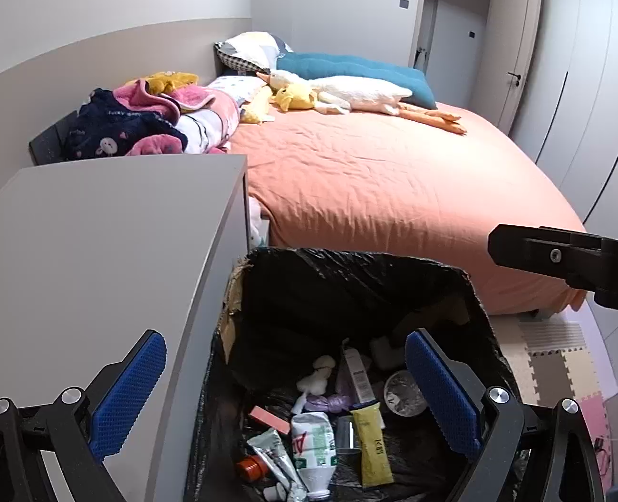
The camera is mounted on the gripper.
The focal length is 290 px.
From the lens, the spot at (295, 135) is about 110.1 centimeters away.
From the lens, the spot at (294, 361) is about 46.5 centimeters away.
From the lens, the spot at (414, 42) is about 223.4 centimeters away.
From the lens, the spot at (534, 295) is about 100.7 centimeters away.
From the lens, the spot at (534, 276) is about 92.5 centimeters away.
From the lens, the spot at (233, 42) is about 144.8 centimeters away.
